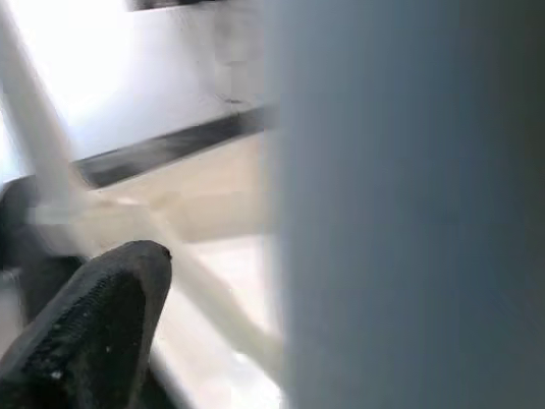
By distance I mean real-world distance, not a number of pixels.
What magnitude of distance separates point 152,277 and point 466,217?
6.4cm

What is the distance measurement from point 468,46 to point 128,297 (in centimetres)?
8.1

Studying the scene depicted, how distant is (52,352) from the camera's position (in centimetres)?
6.2

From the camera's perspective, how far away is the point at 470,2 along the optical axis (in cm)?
7.7

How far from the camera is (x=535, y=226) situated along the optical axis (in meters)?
0.076

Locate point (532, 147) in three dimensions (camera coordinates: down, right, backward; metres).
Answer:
(-0.010, 0.046, -0.074)

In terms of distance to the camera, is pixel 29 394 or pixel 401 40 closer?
pixel 29 394

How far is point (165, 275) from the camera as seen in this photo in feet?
0.301

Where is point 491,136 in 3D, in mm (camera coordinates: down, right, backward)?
(-13, 41, -77)

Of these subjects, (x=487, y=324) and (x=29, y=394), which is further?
(x=487, y=324)

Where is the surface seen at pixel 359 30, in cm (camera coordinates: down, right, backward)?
(-3.9, 1.9, -9.2)

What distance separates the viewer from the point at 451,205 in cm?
8.3

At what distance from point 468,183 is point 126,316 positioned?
69 millimetres

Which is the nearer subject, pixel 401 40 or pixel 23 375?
pixel 23 375

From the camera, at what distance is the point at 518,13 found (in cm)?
7.4

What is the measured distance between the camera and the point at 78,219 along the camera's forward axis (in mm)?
383

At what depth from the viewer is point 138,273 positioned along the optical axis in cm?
8.1

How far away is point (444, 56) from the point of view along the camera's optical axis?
0.083 m
